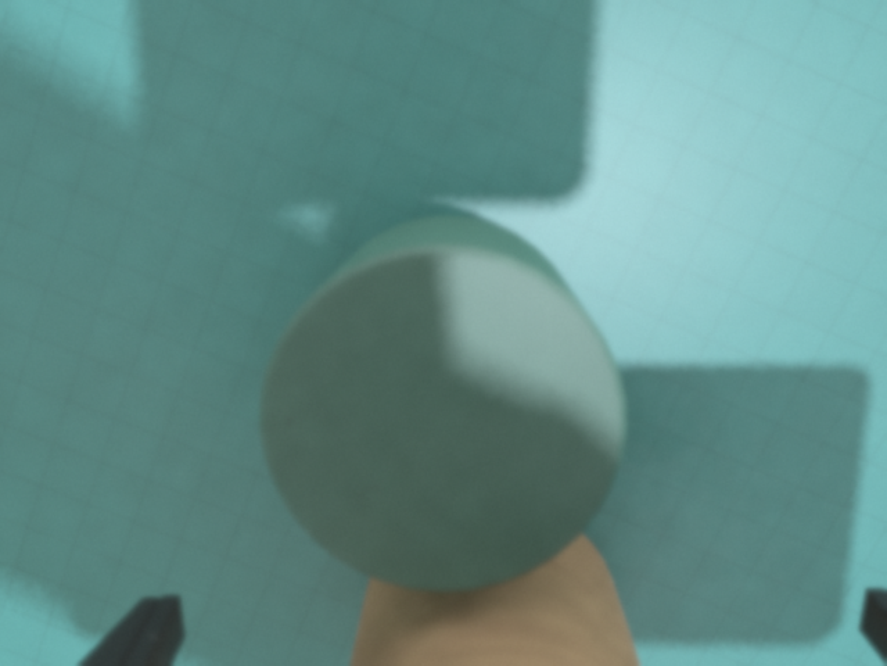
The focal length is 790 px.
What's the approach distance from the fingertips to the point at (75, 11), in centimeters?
Still 4 centimeters.
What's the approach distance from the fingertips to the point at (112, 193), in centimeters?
Still 4 centimeters.
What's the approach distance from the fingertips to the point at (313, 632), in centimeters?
Still 3 centimeters.
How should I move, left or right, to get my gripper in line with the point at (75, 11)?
The answer is left.
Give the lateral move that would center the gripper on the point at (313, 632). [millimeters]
It's 32 millimeters to the left.
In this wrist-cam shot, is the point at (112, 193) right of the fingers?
no
